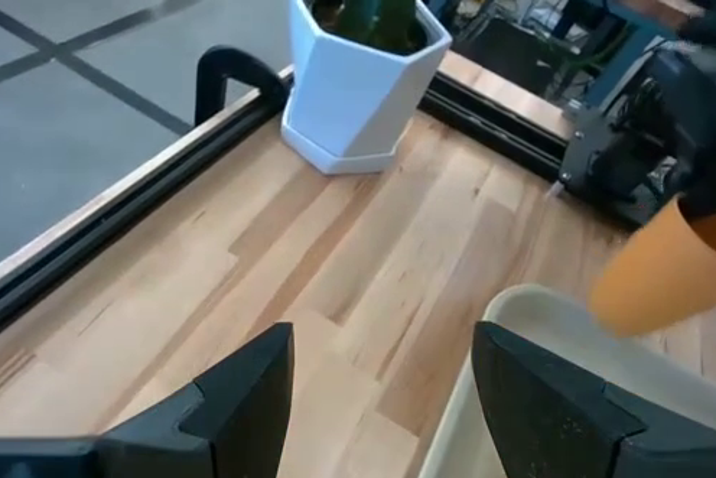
Left/right offset of the cup at (x=687, y=264) with respect to the end effector (cm)? Leave out the unit. Use signs: + is right. 22
Along the gripper's pointing direction, would the cup at (x=687, y=264) lie beyond a 10 cm advance? Yes.
